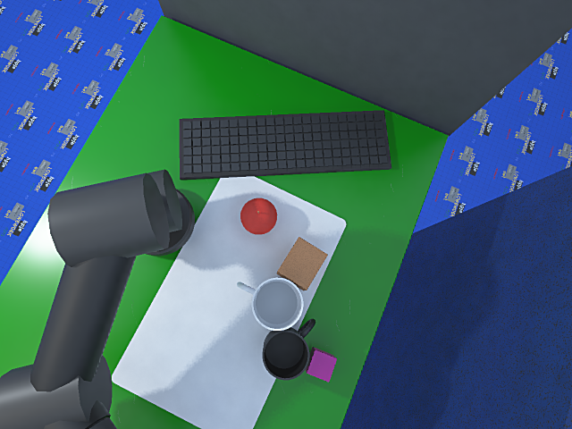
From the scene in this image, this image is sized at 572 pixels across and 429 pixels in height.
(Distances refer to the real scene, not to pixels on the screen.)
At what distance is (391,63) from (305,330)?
20.21 inches

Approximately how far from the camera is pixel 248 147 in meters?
0.778

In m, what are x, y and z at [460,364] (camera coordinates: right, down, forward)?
(0.388, 0.333, 0.842)

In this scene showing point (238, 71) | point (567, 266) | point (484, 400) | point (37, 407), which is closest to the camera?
point (37, 407)

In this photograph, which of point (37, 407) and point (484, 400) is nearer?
point (37, 407)

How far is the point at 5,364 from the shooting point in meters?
0.688

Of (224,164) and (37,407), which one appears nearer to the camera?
(37,407)

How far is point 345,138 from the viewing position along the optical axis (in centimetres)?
78.8

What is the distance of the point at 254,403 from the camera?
69.0cm

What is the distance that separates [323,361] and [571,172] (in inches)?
24.07

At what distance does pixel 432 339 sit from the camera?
1025 millimetres

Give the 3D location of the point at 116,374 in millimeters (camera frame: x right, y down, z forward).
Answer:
(-308, 292, 690)

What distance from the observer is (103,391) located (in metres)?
0.561

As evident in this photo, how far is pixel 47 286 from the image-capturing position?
2.360ft

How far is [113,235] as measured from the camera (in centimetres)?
45.6

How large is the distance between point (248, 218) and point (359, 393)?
1.016 metres

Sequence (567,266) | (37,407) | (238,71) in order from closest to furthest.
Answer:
(37,407)
(567,266)
(238,71)

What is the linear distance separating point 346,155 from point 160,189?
38.3 centimetres

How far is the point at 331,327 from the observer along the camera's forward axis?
0.726 metres

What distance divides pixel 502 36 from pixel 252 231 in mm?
508

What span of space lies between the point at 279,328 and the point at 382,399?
734 mm

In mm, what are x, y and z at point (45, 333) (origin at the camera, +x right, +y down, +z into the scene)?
(-316, 157, 498)
